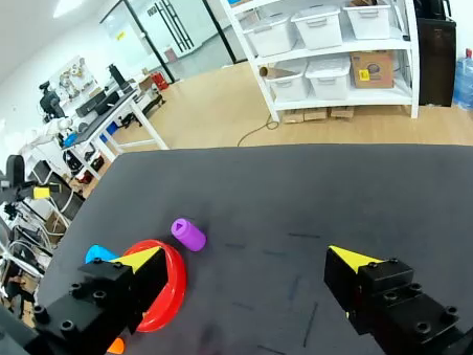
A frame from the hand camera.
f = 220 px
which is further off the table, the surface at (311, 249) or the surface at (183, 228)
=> the surface at (183, 228)
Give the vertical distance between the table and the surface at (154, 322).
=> 19 millimetres
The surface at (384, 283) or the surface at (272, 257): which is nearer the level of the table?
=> the surface at (272, 257)
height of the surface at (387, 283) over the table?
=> 187 millimetres
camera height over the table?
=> 280 millimetres
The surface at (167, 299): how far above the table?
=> 20 millimetres
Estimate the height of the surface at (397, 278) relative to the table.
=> 186 millimetres
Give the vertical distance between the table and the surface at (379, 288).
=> 187 millimetres
